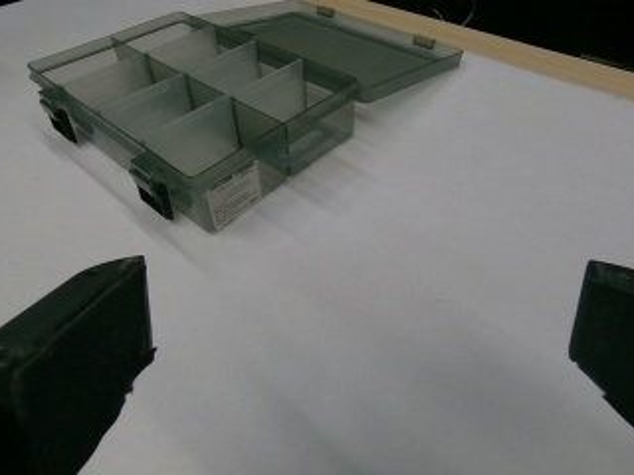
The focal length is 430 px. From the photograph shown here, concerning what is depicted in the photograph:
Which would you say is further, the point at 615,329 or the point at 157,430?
the point at 157,430

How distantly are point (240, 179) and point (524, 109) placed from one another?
21.5 cm

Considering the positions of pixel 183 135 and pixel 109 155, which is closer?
pixel 183 135

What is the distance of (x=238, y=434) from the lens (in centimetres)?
16.6

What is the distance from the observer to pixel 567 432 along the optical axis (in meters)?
0.160

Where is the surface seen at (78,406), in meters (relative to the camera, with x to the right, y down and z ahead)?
(-0.036, 0.026, 0.065)

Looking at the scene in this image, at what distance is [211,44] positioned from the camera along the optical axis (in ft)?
1.122

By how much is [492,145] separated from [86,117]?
261 mm

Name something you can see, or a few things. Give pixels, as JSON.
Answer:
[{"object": "box", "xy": [197, 109]}]

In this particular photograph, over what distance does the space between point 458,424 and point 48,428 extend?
0.480 feet

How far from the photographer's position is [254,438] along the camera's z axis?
6.49 inches

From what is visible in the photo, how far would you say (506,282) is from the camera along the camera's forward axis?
0.208 metres

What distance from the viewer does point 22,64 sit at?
0.402m

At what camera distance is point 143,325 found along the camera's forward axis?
8.4 cm

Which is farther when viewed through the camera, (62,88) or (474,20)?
(474,20)

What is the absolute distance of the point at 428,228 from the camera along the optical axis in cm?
23.5

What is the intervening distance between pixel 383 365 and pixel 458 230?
91mm

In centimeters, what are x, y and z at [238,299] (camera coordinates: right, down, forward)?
(-3.8, 3.0, 20.9)
